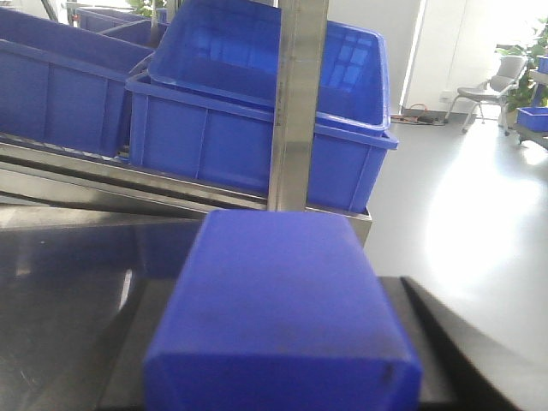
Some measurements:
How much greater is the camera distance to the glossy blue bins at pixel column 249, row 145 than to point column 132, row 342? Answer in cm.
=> About 64.2 cm further away.
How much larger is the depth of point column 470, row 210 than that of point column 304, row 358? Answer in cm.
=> It's 242.2 cm farther away.
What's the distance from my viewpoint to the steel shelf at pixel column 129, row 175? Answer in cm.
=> Roughly 71.6 cm from the viewpoint.
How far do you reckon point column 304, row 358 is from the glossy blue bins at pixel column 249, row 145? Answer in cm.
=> Just about 66.9 cm.
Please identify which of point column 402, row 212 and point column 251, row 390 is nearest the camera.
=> Point column 251, row 390 is closer to the camera.
